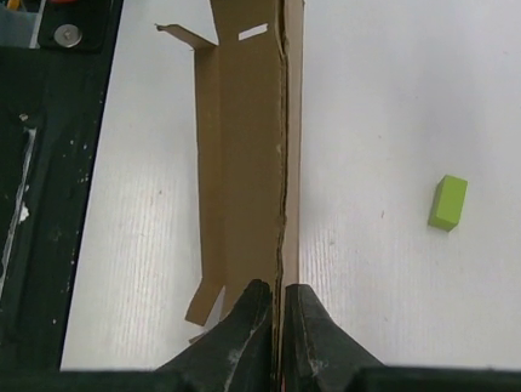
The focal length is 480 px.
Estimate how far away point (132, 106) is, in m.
0.515
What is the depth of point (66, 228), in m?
0.470
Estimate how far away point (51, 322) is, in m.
0.442
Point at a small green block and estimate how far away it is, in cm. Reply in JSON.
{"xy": [451, 191], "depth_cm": 48.5}
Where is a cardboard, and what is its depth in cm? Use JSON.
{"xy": [248, 74], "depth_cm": 27.7}
